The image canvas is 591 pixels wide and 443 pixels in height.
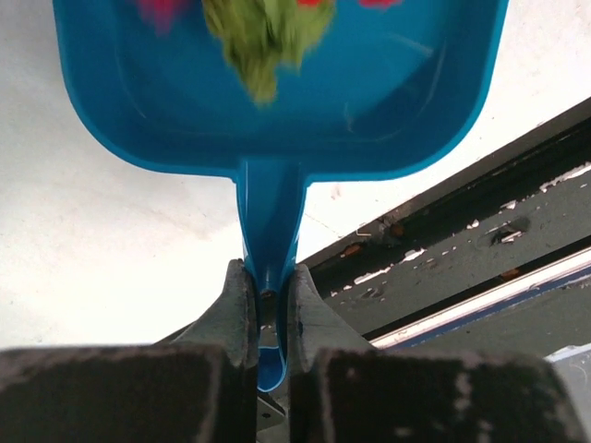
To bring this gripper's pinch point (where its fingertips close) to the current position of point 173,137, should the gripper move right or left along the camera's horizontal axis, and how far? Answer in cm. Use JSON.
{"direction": "left", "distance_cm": 3.3}

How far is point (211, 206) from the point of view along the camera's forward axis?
18.1cm

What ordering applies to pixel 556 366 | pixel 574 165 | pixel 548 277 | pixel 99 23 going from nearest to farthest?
pixel 99 23 → pixel 574 165 → pixel 548 277 → pixel 556 366

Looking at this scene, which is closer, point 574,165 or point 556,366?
point 574,165

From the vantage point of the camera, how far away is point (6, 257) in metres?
0.199

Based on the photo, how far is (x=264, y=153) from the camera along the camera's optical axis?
0.125 meters

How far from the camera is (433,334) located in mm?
230

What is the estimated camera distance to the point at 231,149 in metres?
0.126

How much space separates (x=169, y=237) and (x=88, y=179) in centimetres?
4.5

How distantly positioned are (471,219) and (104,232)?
0.175 metres

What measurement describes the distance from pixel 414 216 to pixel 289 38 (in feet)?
0.358

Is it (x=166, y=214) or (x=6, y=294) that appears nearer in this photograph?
(x=166, y=214)

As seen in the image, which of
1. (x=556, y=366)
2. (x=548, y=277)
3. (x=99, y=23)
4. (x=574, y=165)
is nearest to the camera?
(x=99, y=23)

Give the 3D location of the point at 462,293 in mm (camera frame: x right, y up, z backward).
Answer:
(89, -39, -215)

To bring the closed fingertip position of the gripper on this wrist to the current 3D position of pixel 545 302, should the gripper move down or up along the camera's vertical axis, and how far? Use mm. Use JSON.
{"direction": "down", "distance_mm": 24}

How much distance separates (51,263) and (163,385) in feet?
0.675

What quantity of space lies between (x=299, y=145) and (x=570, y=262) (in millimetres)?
158

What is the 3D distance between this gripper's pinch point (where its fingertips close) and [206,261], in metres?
0.065

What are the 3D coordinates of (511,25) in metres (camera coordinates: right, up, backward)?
(0.074, 0.068, -0.138)

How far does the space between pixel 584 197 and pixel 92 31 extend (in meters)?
0.201

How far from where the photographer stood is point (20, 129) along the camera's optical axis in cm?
15.8

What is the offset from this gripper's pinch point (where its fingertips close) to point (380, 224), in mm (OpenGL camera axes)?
(48, 17, -45)

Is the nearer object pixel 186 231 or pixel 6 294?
pixel 186 231

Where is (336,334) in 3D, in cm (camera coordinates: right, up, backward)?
(0.8, -2.3, -8.2)

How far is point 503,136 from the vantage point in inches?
6.41

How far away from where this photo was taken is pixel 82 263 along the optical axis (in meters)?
0.201

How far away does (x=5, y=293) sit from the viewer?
21.4 cm
